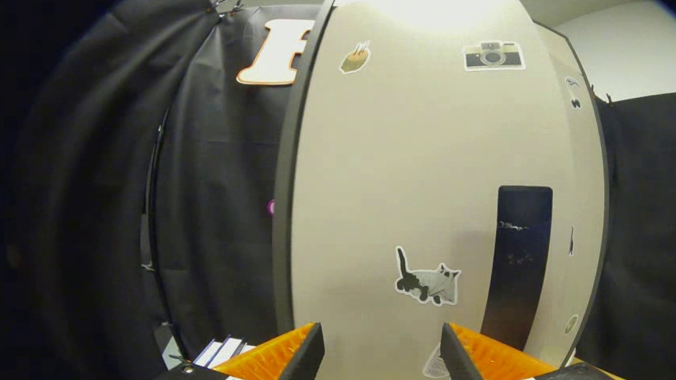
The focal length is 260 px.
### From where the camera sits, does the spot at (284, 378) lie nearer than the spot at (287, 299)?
yes

